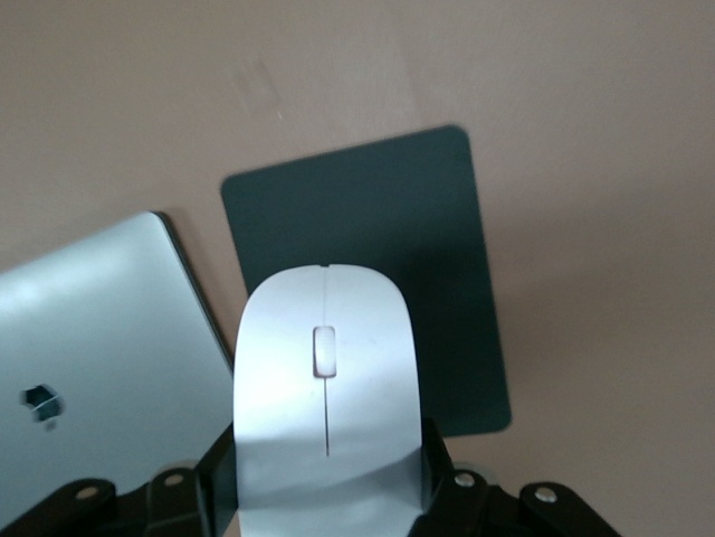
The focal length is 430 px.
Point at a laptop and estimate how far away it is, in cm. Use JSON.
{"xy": [115, 371], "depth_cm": 31.2}
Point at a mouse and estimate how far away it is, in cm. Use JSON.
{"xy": [329, 433], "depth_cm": 14.1}
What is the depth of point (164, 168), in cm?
28.6
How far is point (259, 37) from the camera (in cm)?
26.0
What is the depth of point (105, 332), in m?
0.306
